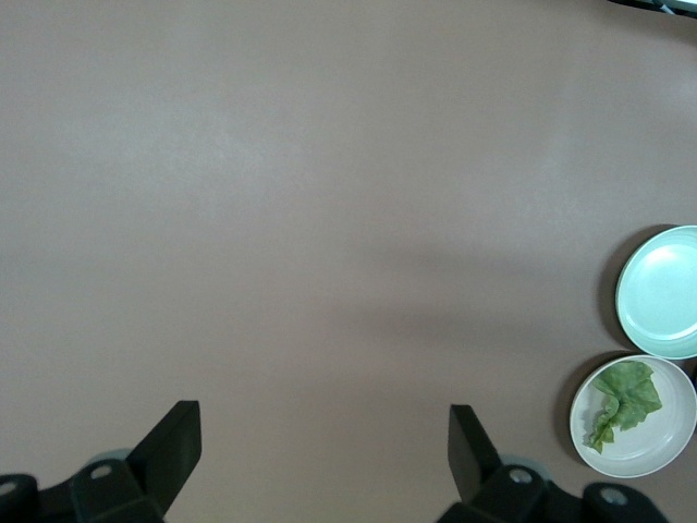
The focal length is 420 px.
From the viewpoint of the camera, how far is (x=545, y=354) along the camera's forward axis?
0.636 meters

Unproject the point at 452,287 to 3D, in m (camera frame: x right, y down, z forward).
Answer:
(0.146, 0.030, 0.612)

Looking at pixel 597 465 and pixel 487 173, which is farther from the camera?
pixel 597 465

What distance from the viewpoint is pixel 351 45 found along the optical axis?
1.829ft

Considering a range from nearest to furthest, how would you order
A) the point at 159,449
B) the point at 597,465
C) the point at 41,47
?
the point at 159,449 → the point at 41,47 → the point at 597,465

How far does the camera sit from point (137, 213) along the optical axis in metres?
0.574

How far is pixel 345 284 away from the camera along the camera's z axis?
60.3 cm

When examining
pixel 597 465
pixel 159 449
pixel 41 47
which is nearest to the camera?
pixel 159 449

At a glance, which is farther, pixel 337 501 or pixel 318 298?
pixel 337 501

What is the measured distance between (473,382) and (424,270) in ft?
0.623

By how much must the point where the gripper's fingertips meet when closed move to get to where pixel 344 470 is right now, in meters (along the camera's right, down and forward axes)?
(-0.001, 0.251, 0.481)

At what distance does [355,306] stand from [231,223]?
209 millimetres

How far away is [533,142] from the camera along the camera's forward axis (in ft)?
1.932

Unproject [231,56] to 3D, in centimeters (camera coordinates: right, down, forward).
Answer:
(-15.8, -27.6, 55.1)

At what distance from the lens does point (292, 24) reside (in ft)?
1.803

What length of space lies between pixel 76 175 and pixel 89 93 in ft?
0.360

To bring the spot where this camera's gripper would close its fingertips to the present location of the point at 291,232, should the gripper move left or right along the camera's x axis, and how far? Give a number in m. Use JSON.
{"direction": "left", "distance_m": 0.074}

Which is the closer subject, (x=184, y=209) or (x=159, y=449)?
(x=159, y=449)

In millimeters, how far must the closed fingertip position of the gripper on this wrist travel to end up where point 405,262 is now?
452

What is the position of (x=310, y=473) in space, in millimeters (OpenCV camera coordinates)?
(-63, 317, 644)

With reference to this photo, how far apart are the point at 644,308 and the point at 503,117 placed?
353 mm

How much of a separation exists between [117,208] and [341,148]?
317 millimetres

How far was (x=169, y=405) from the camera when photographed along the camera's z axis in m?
0.616

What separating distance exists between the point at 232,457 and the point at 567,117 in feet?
2.277

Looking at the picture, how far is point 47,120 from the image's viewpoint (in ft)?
1.806

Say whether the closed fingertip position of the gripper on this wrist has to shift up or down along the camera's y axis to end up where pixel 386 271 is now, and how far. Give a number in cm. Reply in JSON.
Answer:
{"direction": "up", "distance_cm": 5.4}

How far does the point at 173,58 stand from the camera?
54.8cm
